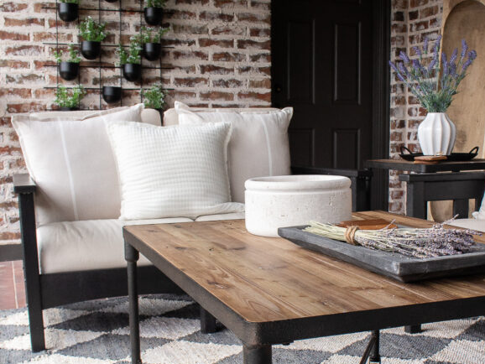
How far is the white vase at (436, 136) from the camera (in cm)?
313.9
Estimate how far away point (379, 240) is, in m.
1.27
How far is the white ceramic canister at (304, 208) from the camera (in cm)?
162.3
